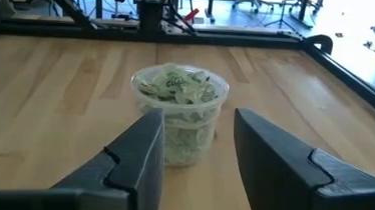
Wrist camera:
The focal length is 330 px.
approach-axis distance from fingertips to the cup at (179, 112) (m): 0.18
